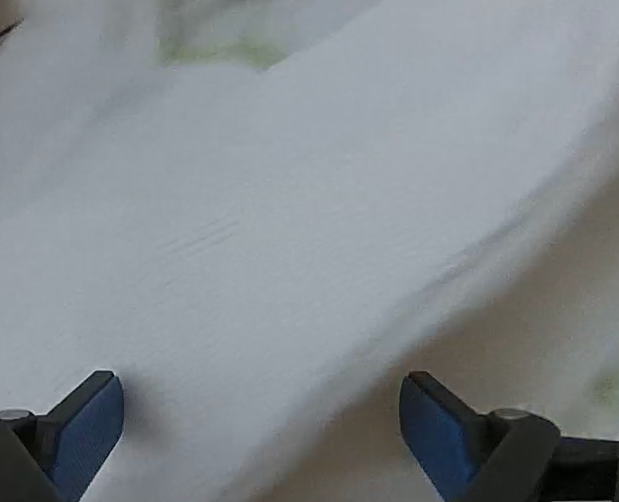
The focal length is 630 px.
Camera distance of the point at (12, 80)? ~0.287 m
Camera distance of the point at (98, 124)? ~0.259 m
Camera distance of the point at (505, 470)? ~0.084 m
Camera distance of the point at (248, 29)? ~0.296 m
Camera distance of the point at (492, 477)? ~0.081 m
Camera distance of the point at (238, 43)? ~0.291 m
